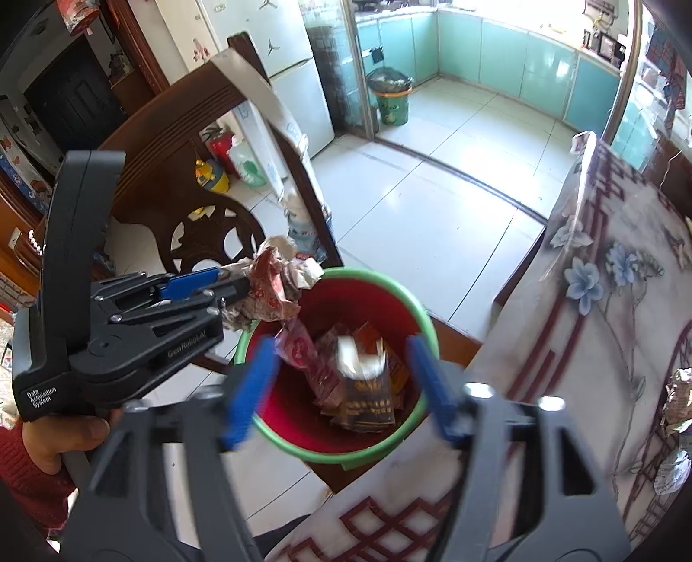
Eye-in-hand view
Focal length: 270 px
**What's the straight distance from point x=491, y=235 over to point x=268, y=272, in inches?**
44.9 in

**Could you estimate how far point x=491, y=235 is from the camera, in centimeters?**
106.3 cm

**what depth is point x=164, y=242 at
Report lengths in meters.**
0.305 m

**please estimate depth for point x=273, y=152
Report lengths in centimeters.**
37.1 cm

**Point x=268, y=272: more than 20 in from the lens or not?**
no

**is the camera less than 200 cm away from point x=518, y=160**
yes

